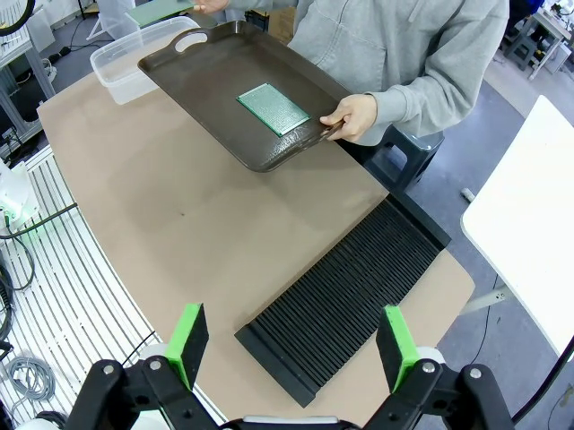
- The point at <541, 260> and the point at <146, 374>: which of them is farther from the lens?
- The point at <541, 260> is the farther one.
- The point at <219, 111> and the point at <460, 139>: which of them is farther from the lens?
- The point at <460, 139> is the farther one.
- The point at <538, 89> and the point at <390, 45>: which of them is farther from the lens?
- The point at <538, 89> is the farther one.
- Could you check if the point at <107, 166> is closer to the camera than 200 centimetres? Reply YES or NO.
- YES
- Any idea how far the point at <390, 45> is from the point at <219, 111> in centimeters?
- About 39.2 centimetres apart.
